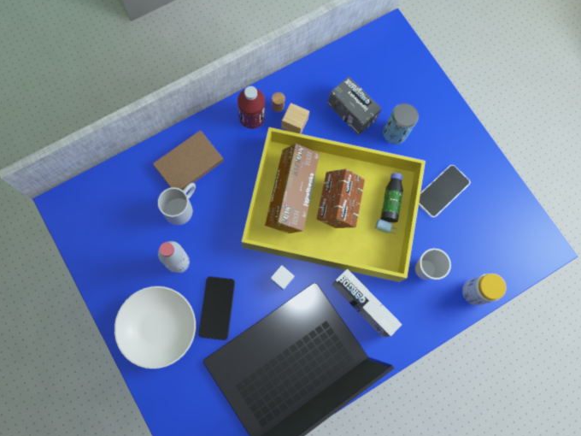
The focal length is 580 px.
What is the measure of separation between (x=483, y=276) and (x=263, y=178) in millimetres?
585

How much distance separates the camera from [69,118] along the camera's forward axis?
7.806ft

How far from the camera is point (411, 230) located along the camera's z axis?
1.396 metres

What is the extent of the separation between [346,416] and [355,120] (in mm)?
1195

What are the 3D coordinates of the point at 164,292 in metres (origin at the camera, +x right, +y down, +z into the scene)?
(-0.302, 0.179, 1.377)

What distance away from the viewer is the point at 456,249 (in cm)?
146.7

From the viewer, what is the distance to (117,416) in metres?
2.113

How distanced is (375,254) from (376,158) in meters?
0.244

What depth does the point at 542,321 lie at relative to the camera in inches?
89.51

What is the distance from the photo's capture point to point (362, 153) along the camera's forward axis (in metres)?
1.458

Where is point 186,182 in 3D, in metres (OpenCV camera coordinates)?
(-0.263, -0.090, 1.451)

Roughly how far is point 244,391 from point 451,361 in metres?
1.140

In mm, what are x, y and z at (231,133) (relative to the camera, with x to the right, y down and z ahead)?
(-155, -222, 1513)

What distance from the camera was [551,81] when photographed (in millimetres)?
2527

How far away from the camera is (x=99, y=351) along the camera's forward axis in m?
2.164

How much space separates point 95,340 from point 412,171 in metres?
1.378

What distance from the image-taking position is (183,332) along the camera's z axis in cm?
137.5

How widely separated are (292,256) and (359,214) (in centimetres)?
20.8
